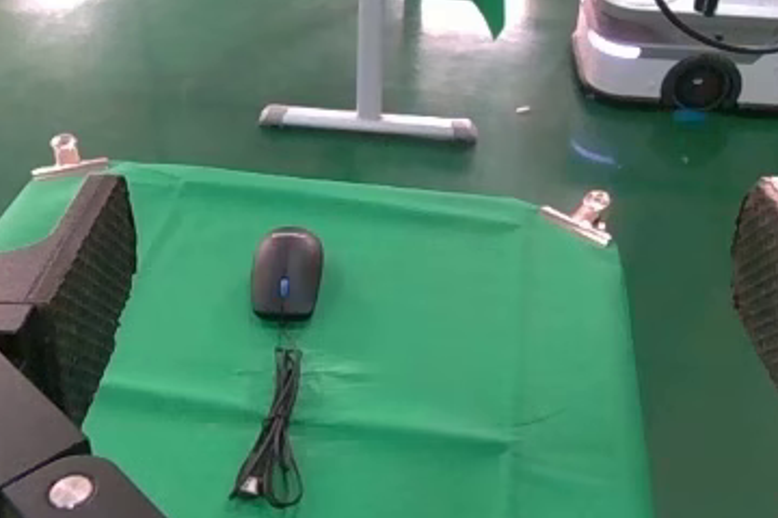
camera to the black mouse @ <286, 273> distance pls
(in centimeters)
80.0
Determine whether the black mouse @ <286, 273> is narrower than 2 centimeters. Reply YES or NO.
NO
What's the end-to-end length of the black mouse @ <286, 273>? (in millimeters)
84
